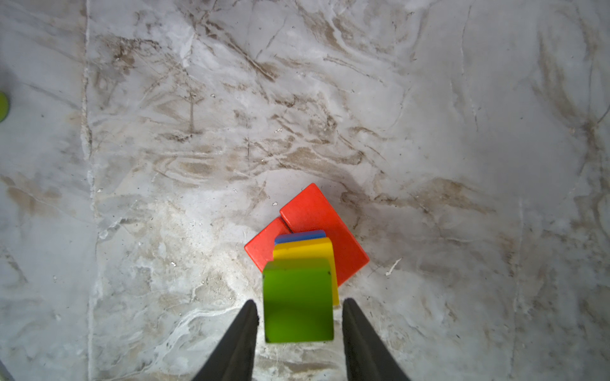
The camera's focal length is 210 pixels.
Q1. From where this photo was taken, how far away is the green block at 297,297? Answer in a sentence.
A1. In this image, the depth of the green block at 297,297 is roughly 3.6 inches.

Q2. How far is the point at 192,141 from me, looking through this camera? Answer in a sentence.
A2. The point at 192,141 is at a depth of 7.3 inches.

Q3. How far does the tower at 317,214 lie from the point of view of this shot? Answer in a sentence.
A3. As far as I can tell, the tower at 317,214 is 5.4 inches from the camera.

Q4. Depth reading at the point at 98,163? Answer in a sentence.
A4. The distance between the lens and the point at 98,163 is 7.4 inches.

